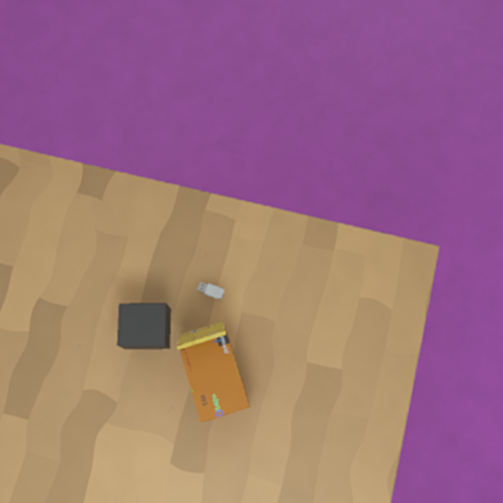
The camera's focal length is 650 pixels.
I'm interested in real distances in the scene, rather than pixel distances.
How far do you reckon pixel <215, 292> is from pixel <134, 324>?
0.121m
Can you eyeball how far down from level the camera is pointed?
76°
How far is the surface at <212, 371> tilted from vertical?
90°
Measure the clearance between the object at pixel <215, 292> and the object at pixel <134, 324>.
0.045m
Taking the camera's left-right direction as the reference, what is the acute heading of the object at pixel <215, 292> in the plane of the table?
20°
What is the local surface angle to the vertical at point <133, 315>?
90°
